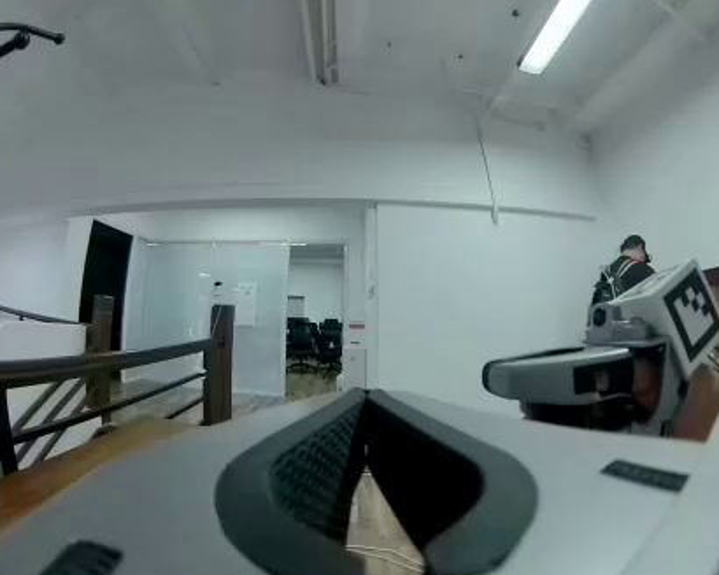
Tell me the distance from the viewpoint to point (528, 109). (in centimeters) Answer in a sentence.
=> The camera sees point (528, 109) at a depth of 217.1 centimeters.
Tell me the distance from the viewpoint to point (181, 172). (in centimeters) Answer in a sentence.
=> The camera sees point (181, 172) at a depth of 206.1 centimeters.
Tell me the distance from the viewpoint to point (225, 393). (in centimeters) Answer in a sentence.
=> The camera sees point (225, 393) at a depth of 201.5 centimeters.
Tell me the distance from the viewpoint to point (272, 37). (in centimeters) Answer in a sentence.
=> The camera sees point (272, 37) at a depth of 176.6 centimeters.
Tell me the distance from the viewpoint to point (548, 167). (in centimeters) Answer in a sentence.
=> The camera sees point (548, 167) at a depth of 224.0 centimeters.
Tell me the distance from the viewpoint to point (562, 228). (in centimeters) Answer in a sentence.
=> The camera sees point (562, 228) at a depth of 222.8 centimeters.
